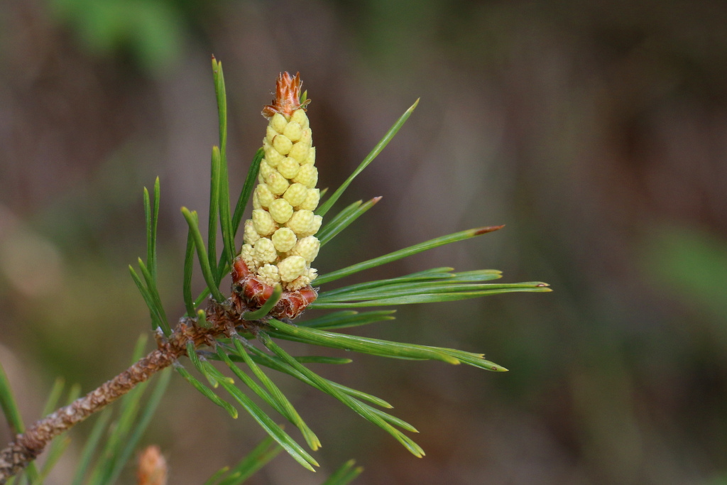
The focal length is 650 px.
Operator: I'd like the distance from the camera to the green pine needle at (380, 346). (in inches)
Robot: 4.3 in.
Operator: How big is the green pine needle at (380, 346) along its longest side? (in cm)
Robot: 4.2 cm.
